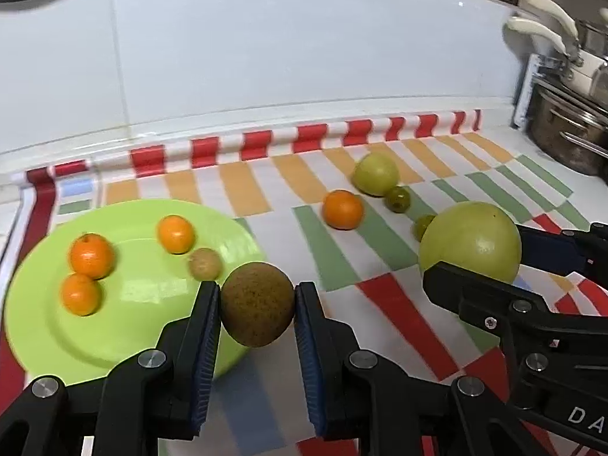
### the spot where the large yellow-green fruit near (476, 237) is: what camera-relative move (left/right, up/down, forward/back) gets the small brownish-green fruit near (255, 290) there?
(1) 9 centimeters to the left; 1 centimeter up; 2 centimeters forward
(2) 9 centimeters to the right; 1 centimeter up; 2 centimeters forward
(2) 9 centimeters to the right; 1 centimeter up; 2 centimeters forward

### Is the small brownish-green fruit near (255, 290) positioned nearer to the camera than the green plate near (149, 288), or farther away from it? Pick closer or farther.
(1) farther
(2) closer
(2) closer

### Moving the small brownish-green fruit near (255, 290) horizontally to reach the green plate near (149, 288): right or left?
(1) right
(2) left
(2) left

